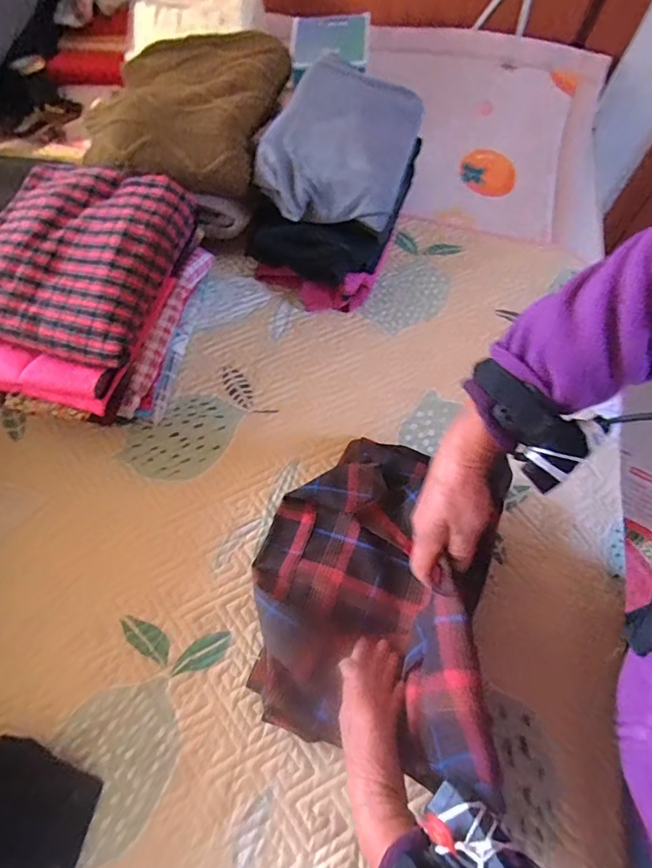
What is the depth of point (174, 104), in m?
0.635
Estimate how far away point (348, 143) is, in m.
0.634
